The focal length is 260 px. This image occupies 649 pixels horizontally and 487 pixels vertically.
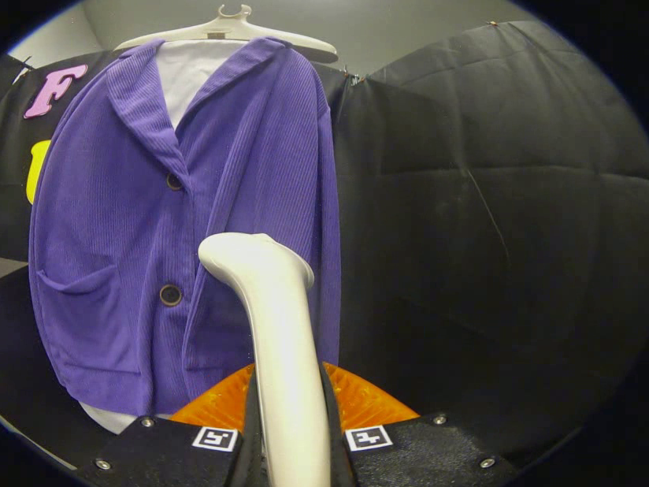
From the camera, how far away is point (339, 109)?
1.034 meters

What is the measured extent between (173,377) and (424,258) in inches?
23.69

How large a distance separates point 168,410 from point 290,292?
26.4cm

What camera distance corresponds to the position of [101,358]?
0.604 ft

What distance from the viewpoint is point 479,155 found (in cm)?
49.3

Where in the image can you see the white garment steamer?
[277, 339]

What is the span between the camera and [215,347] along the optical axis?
0.235 meters

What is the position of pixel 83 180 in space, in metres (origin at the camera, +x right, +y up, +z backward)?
(-0.259, 0.087, -0.182)

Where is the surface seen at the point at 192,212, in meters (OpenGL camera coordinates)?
(-0.124, 0.035, -0.221)

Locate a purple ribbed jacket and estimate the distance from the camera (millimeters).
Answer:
[151, 221], 213 millimeters

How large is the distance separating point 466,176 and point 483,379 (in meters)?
0.528

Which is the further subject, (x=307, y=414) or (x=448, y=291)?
(x=448, y=291)

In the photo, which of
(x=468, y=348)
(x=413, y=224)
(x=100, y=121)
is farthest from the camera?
(x=413, y=224)

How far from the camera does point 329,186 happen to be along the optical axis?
290mm

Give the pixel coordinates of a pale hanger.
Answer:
[230, 31]

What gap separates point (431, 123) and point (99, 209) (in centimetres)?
78.1

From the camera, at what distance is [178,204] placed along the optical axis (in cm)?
21.7

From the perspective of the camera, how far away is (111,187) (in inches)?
7.79

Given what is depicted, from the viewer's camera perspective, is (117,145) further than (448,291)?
No

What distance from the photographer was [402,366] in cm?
61.3
